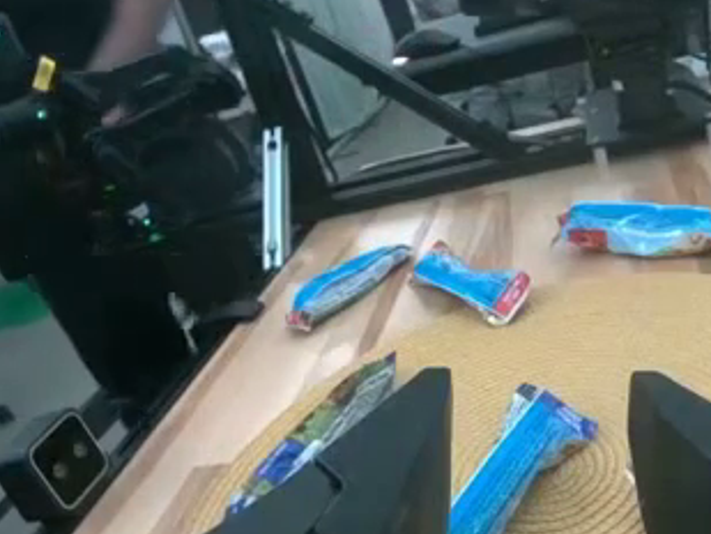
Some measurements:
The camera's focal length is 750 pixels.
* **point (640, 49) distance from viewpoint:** 0.66 metres
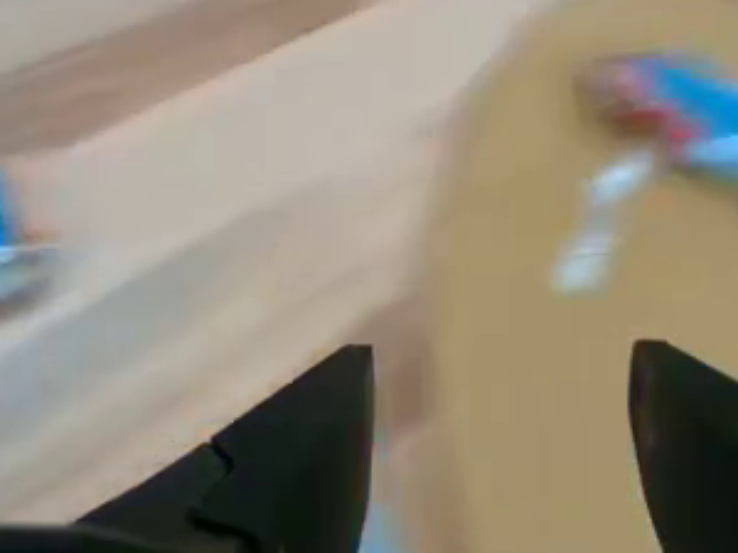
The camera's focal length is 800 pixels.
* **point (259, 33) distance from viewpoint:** 0.27 metres
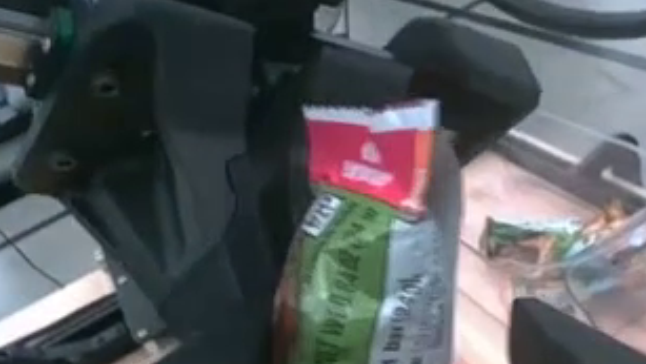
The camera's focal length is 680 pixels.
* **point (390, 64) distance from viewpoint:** 0.16 metres
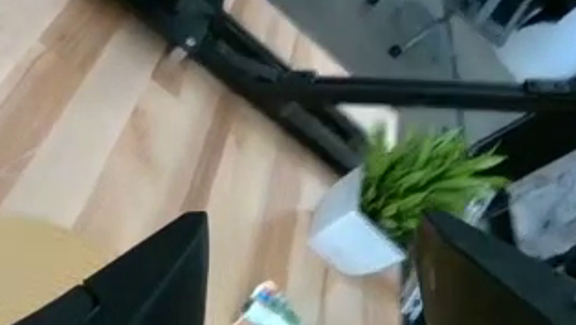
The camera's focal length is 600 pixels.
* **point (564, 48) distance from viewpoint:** 3.58 metres
